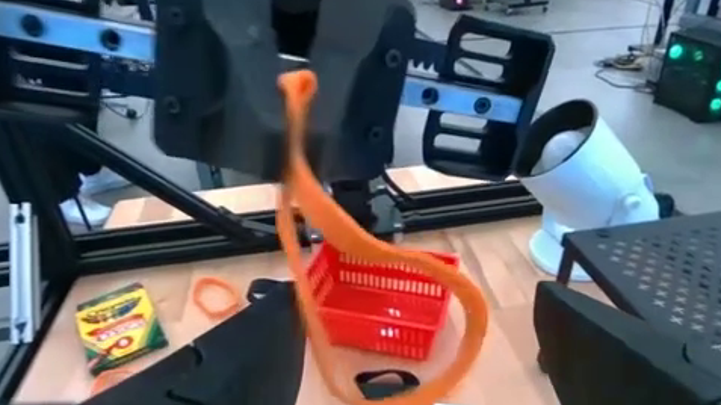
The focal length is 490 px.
is point [433, 364] nearer to camera compared to point [413, 176]
a) Yes
b) No

a

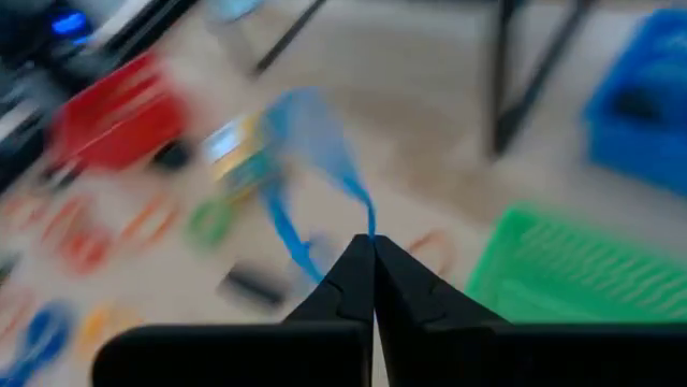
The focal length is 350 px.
is point [106, 151] nearer to camera compared to point [532, 60]
a) No
b) Yes

a

